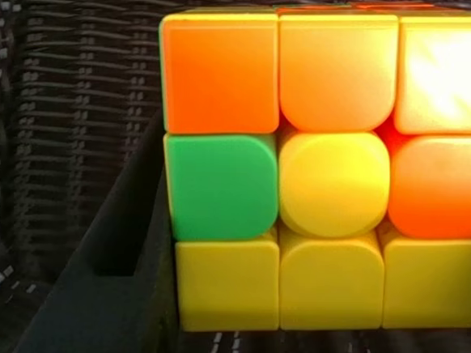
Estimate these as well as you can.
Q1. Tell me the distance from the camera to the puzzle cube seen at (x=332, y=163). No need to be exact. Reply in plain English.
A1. Measured from the camera, the puzzle cube seen at (x=332, y=163) is 9 cm away.

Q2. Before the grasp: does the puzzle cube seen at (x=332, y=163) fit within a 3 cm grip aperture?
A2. yes

